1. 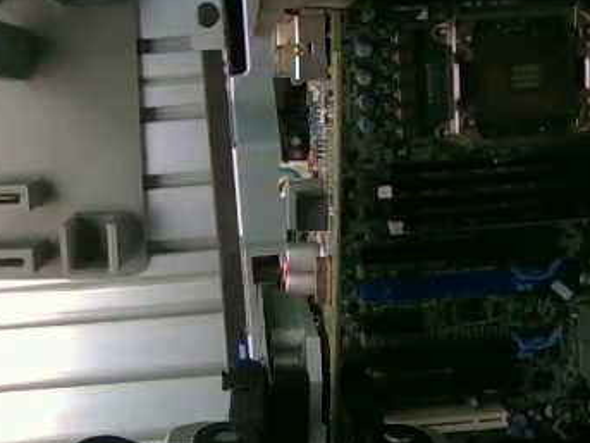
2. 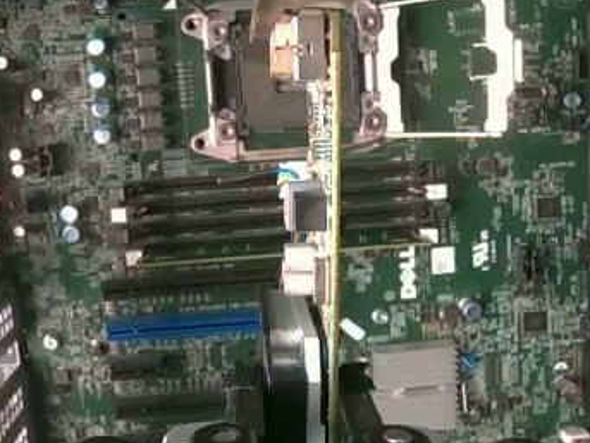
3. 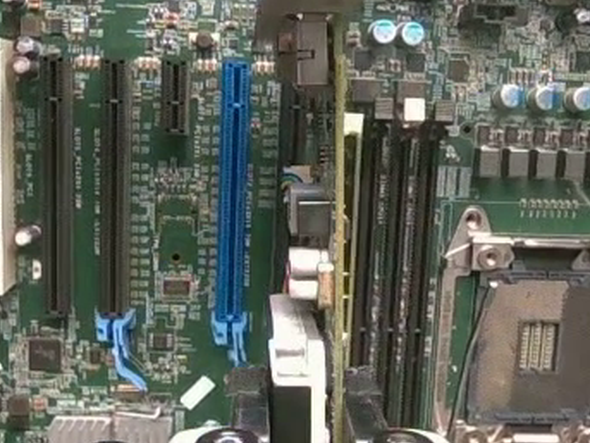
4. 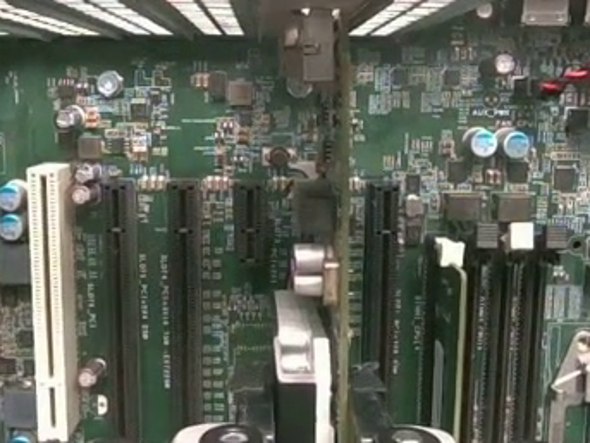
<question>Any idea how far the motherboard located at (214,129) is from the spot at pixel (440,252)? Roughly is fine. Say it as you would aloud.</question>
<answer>Three inches.</answer>
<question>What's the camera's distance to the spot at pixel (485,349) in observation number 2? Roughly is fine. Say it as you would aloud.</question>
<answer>Fourteen inches.</answer>
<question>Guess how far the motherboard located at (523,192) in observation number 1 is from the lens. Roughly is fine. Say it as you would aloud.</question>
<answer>Sixteen inches.</answer>
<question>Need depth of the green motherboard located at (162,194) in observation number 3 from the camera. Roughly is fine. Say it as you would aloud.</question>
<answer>Nine inches.</answer>
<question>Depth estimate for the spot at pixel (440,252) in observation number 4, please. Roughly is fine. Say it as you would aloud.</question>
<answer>Eight inches.</answer>
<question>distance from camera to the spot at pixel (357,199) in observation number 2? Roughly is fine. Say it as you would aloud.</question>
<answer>Thirteen inches.</answer>
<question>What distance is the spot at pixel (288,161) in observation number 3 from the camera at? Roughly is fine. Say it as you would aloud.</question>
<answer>Nine inches.</answer>
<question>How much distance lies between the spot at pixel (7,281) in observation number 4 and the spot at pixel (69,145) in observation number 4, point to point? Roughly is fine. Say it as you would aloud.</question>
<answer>Two inches.</answer>
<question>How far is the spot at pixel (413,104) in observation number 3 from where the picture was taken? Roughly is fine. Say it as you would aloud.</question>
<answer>Nine inches.</answer>
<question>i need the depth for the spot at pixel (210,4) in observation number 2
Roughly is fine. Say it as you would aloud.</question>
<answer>Twelve inches.</answer>
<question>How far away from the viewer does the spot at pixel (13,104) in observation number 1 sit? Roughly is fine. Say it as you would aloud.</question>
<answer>Fifteen inches.</answer>
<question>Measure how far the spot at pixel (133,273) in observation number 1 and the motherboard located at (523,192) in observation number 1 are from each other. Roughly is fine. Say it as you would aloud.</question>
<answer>Nine inches.</answer>
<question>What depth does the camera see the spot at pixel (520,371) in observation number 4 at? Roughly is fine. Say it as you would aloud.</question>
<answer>Nine inches.</answer>
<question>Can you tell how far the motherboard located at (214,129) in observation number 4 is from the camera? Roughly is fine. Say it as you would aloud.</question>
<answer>Eight inches.</answer>
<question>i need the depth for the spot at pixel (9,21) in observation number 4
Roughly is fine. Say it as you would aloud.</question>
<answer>Six inches.</answer>
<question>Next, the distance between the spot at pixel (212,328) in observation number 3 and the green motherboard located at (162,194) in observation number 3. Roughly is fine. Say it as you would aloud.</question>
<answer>Two inches.</answer>
